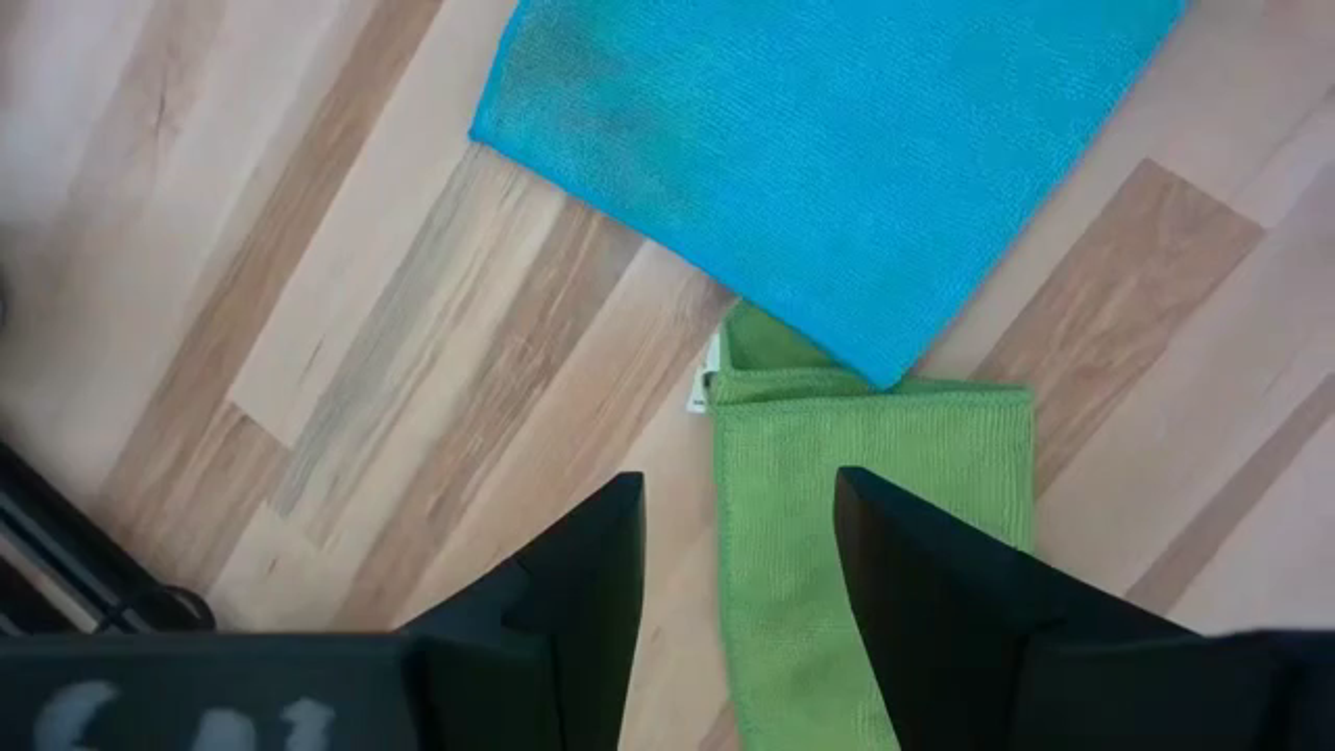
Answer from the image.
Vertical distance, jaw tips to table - 6 inches.
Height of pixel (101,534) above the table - 0 inches.
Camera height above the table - 10 inches.
